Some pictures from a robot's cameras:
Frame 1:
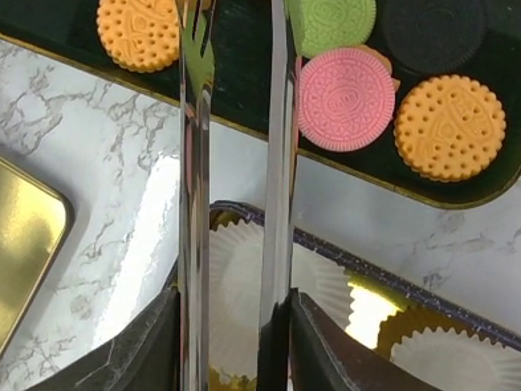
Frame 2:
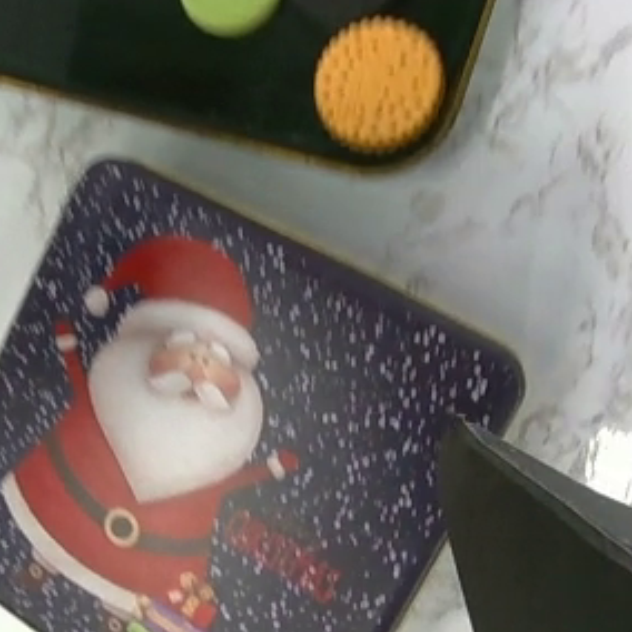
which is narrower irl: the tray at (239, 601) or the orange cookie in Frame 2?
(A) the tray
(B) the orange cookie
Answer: (B)
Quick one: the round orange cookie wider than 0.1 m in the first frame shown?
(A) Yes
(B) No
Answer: (B)
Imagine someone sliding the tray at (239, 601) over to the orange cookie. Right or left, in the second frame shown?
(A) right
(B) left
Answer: (A)
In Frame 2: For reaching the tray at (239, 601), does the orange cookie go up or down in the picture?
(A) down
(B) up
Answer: (A)
